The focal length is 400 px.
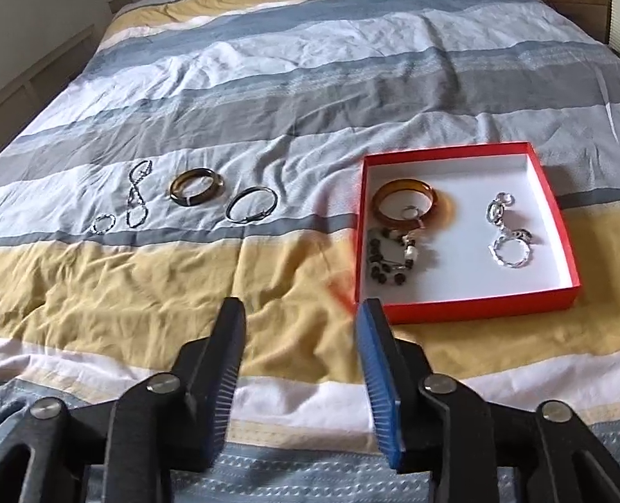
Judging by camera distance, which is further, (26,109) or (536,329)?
(26,109)

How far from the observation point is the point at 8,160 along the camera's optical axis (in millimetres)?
847

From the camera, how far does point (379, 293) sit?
0.378 m

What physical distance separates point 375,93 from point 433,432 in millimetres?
618

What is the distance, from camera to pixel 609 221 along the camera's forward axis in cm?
34.4

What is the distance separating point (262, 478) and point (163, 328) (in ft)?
0.618

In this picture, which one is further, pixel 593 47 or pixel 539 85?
pixel 593 47

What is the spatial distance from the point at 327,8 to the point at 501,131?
0.862 metres

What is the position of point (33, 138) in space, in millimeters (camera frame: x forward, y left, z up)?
(913, 808, 308)

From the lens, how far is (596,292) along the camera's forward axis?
0.305 meters

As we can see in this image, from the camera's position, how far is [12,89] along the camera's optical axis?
141.4 centimetres

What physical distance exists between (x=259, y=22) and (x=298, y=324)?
1.093m

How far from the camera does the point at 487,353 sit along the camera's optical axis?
0.304 m

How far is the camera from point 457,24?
78.2 centimetres

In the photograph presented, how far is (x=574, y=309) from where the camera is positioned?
0.305 m

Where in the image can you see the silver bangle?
[252, 204]

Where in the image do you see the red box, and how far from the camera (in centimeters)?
[558, 231], 33.5 centimeters

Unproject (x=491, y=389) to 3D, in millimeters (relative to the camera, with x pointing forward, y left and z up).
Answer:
(278, -142, -113)
